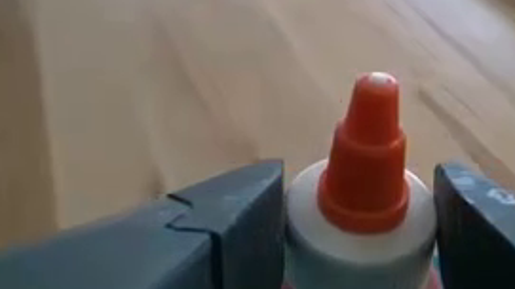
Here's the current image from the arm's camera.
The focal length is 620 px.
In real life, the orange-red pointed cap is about 0.026 metres long.
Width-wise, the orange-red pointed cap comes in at 0.012 metres.
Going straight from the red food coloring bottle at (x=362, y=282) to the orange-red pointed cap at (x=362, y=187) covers 0.015 metres.
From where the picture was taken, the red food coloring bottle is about 0.099 metres away.
